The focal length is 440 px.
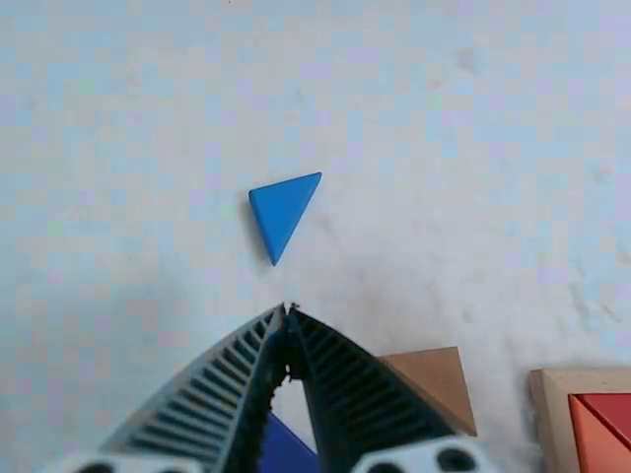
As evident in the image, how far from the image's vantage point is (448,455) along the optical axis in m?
0.07

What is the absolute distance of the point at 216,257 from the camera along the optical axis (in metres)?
0.18

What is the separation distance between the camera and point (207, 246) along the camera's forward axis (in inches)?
7.13

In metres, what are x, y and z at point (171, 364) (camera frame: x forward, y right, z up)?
(0.164, -0.053, -0.046)

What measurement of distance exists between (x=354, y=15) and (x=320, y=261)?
137 millimetres

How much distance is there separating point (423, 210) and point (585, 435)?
0.360ft

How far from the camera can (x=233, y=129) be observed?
201mm

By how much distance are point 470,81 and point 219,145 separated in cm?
13.4

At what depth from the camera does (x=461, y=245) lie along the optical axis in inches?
7.87

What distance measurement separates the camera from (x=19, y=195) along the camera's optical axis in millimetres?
176

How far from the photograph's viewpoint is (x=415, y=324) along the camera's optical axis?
184 mm

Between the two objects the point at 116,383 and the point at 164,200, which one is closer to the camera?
the point at 116,383

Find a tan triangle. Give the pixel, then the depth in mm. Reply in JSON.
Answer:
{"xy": [429, 385], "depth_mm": 170}

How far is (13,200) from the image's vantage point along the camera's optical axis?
17.5cm

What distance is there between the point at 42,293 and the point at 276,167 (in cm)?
10.4

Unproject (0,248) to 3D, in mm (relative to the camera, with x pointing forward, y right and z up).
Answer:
(168, -119, -4)

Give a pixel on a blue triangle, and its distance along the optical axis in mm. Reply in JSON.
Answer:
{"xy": [281, 212], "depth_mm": 183}

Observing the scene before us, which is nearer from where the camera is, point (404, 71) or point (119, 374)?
point (119, 374)

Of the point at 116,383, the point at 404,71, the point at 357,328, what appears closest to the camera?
the point at 116,383
